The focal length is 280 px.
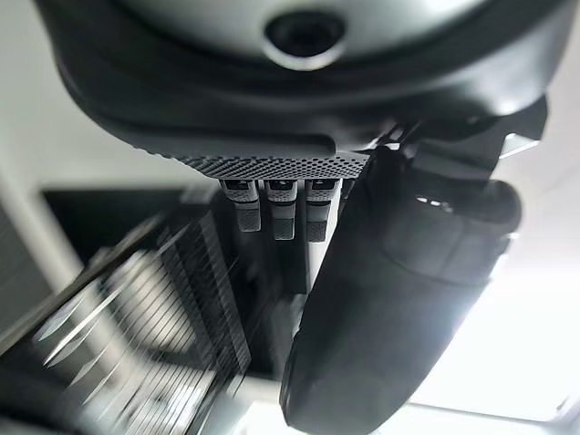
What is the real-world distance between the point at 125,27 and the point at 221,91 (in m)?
0.017

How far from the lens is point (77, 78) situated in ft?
0.172

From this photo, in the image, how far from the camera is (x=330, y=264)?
0.060 meters

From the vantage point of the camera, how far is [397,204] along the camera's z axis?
0.049 meters

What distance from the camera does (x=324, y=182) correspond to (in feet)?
0.460

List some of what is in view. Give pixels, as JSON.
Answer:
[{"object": "rack", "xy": [152, 307]}]

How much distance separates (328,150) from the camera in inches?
2.51

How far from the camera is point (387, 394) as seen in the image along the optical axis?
60 mm

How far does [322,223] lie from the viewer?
18.3 cm

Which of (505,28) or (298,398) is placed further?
(298,398)

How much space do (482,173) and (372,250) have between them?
2.4cm

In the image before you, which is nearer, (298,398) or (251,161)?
(298,398)

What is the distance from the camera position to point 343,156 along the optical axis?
8.9 centimetres

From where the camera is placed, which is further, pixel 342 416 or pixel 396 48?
pixel 342 416

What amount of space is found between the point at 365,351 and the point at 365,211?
0.097 ft

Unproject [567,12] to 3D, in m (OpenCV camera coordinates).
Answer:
(0.036, -0.027, 0.034)

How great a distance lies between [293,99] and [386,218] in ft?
0.091

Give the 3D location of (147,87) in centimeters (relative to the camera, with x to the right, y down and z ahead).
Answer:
(-2.6, -2.3, 5.2)
